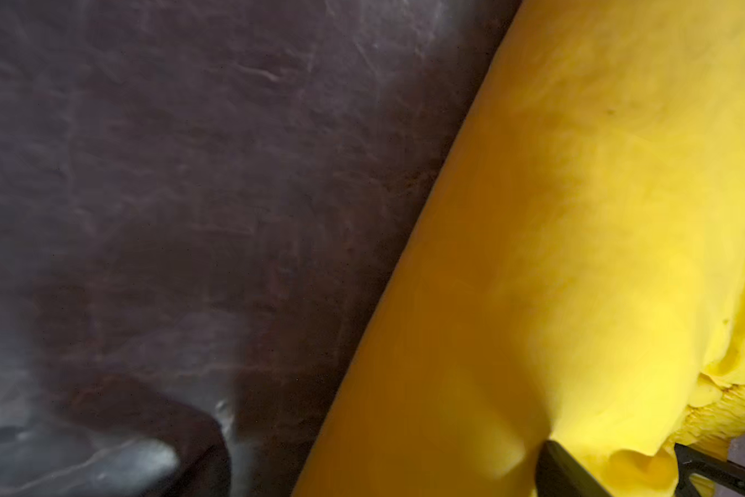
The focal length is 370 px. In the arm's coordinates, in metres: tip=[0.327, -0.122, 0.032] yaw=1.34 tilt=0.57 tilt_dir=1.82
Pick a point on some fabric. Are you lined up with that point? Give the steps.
Fabric: pixel (609, 285)
Spot straight below the gripper: (379, 467)
Gap right in the picture ≈ 0.053 m
Gap up in the picture ≈ 0.041 m
Picture right, in the arm's axes = (cos(yaw), sin(yaw)) = (cos(1.34), sin(1.34)) = (0.229, 0.973)
Picture up, in the arm's axes = (-sin(yaw), cos(yaw)) = (-0.973, 0.229)
Move = gap right × picture right + gap up × picture up = 0.053 × (0.229, 0.973) + 0.041 × (-0.973, 0.229) = (-0.028, 0.061) m
Target = tip + move = (0.327, -0.122) + (-0.028, 0.061) = (0.299, -0.061) m
Length of the move = √((-0.028)² + 0.061²) = 0.067 m
Lined up (within 0.02 m)? 0.067 ≥ 0.02, so no
